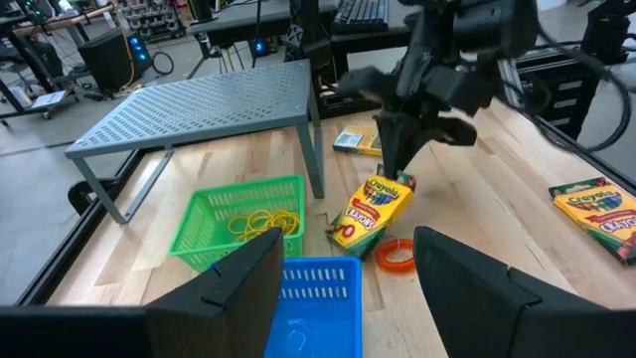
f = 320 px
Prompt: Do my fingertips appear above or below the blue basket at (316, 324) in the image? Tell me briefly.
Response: In the image, the fingertips are above the blue basket at (316, 324).

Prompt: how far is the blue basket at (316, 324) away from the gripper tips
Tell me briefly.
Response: 239 millimeters from the fingertips.

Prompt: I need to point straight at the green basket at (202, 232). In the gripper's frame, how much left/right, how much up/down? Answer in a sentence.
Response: Shift 164 millimeters to the left and 147 millimeters down.

